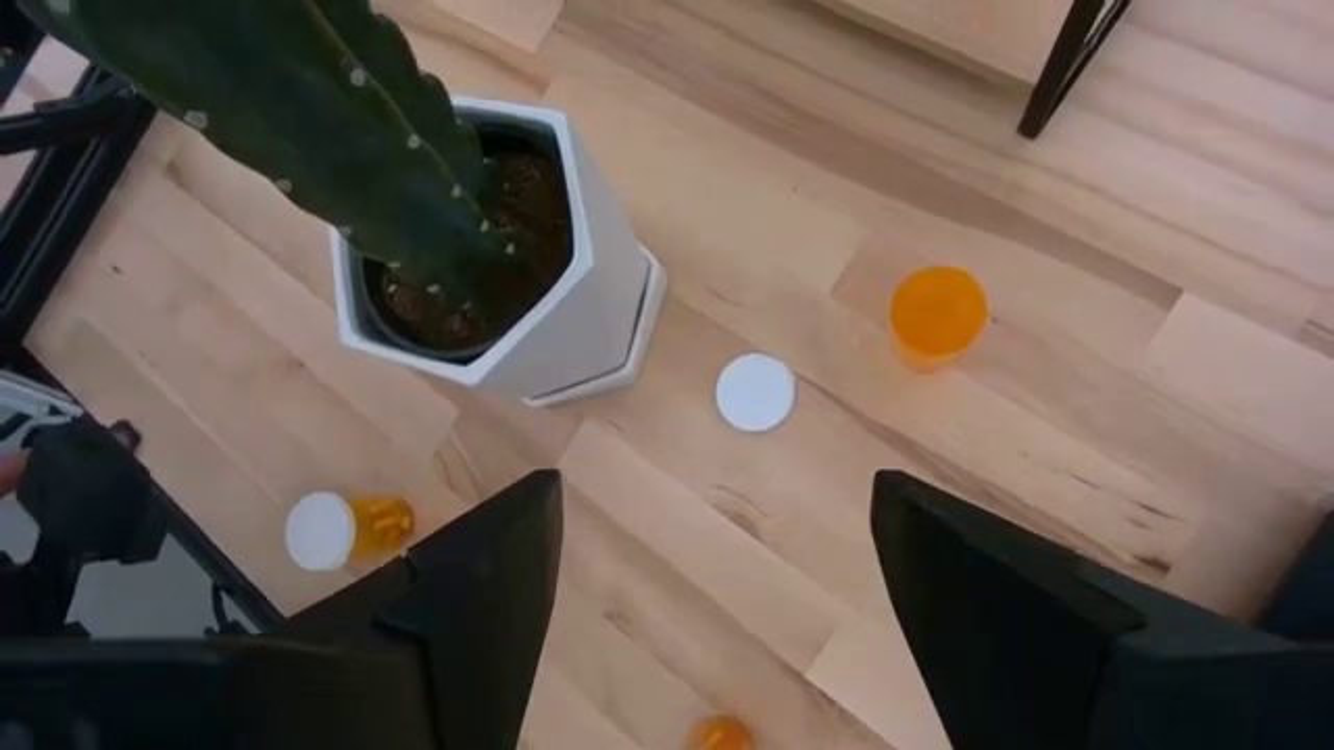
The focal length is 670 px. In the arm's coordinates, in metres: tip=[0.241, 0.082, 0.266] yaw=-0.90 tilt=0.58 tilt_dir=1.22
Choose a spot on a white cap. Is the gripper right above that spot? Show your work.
White cap: pixel (322, 521)
Where the gripper would land: (845, 476)
Offset right in the image ≈ -0.293 m
Offset up in the image ≈ -0.029 m
Image right, in the arm's axes = (cos(yaw), sin(yaw)) = (cos(-0.90), sin(-0.90)) = (0.622, -0.783)
Image up, in the arm's axes = (-sin(yaw), cos(yaw)) = (0.783, 0.622)
Move = offset right × image right + offset up × image up = -0.293 × (0.622, -0.783) + (-0.029) × (0.783, 0.622) = (-0.205, 0.211) m
New position = tip + move = (0.241, 0.082) + (-0.205, 0.211) = (0.036, 0.293) m
Distance to move = √((-0.205)² + 0.211²) = 0.294 m
Lined up (within 0.02 m)? 0.294 ≥ 0.02, so no
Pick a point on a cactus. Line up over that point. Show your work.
Cactus: pixel (288, 76)
Where the gripper would land: (845, 476)
Offset right in the image ≈ -0.111 m
Offset up in the image ≈ 0.098 m
Image right, in the arm's axes = (cos(yaw), sin(yaw)) = (cos(-0.90), sin(-0.90)) = (0.622, -0.783)
Image up, in the arm's axes = (-sin(yaw), cos(yaw)) = (0.783, 0.622)
Move = offset right × image right + offset up × image up = -0.111 × (0.622, -0.783) + 0.098 × (0.783, 0.622) = (0.008, 0.148) m
New position = tip + move = (0.241, 0.082) + (0.008, 0.148) = (0.249, 0.230) m
Distance to move = √(0.008² + 0.148²) = 0.148 m
Lined up before the move (within 0.02 m)? 0.148 ≥ 0.02, so no
